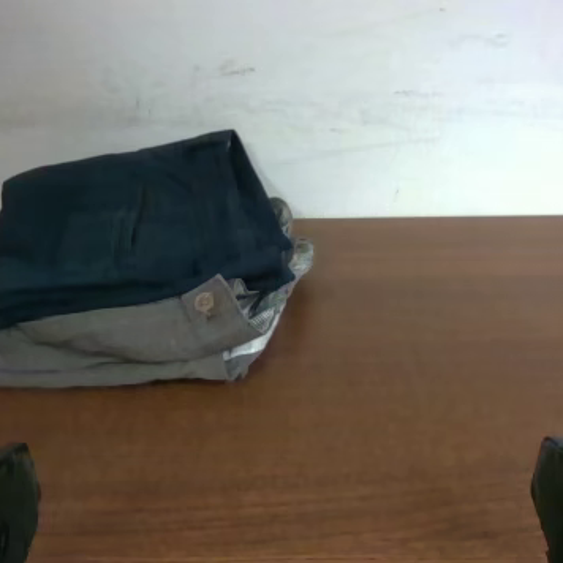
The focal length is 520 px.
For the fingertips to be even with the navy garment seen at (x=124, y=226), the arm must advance 348 millimetres.
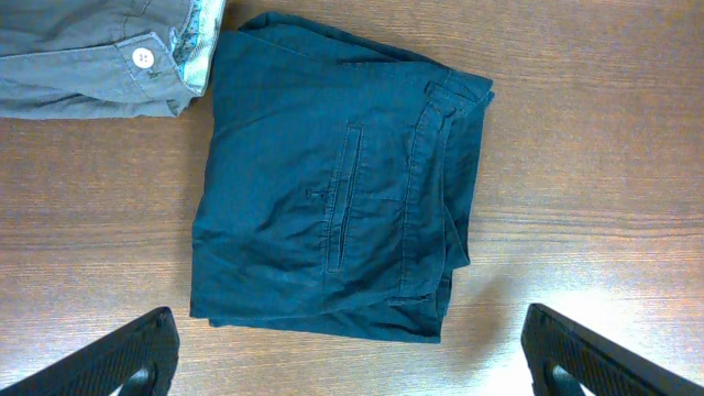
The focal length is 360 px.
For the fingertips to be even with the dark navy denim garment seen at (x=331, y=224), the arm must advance 211 millimetres.
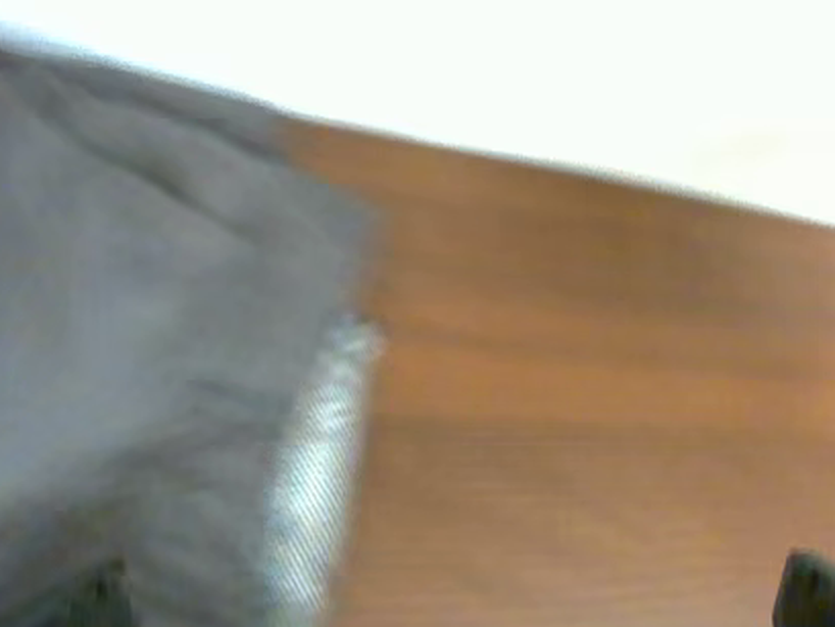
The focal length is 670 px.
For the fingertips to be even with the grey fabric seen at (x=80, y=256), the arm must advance 169 millimetres.
